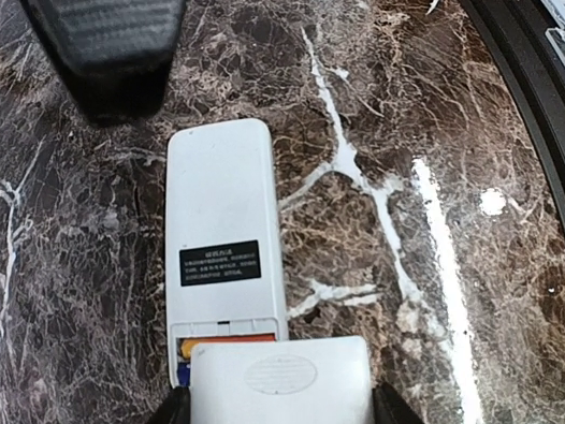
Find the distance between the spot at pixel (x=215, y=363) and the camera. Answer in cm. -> Approximately 9.2 centimeters.
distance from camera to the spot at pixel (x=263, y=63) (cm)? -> Approximately 21.3 centimeters.
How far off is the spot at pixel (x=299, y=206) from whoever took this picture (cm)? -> Approximately 18.2 centimeters.
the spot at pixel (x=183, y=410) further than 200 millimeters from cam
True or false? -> False.
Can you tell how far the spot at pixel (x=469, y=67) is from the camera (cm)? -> Approximately 19.6 centimeters.
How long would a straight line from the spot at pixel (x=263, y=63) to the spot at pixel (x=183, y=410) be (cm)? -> Approximately 19.3 centimeters.
